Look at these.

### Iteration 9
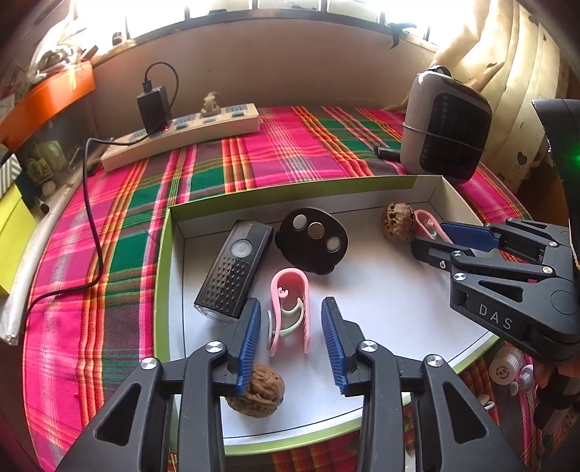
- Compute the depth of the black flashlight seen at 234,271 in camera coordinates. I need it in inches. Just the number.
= 4.8
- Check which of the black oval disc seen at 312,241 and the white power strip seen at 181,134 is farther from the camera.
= white power strip
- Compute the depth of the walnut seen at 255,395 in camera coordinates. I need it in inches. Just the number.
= 3.2
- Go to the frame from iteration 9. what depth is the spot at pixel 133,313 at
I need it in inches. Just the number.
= 4.9

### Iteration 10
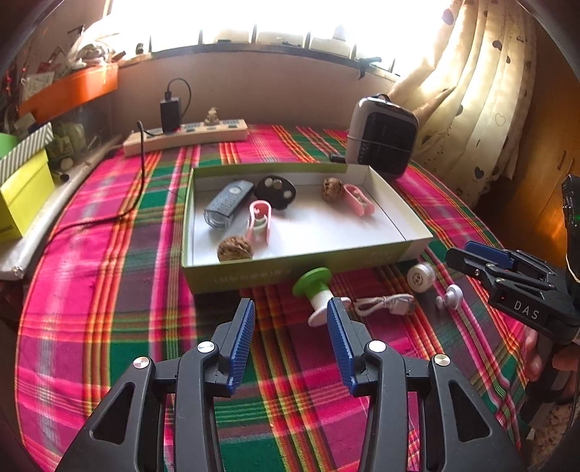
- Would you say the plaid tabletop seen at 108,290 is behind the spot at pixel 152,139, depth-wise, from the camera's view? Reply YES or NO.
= NO.
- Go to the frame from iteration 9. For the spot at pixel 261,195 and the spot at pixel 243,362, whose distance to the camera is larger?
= spot at pixel 261,195
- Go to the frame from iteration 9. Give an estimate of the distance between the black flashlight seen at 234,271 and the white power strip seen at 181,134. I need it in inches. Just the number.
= 9.6
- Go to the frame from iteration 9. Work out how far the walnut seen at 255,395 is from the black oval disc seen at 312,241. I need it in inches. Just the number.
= 3.7
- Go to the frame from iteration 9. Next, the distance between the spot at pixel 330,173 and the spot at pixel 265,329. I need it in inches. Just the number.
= 6.6
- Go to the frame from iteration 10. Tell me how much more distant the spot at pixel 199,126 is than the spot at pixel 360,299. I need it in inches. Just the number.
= 7.5
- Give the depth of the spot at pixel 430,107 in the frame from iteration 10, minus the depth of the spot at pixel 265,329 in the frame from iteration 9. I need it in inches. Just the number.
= 12.2
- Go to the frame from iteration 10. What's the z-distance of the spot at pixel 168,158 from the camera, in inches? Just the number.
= 12.6
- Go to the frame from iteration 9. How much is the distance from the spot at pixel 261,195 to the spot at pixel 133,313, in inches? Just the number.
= 4.9
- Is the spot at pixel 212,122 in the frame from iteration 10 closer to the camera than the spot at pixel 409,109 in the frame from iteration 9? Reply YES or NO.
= NO.
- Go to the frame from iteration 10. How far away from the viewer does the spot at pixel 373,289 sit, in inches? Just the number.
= 7.5
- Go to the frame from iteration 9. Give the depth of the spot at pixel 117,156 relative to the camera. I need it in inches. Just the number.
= 9.2
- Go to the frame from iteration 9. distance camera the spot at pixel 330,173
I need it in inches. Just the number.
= 8.7
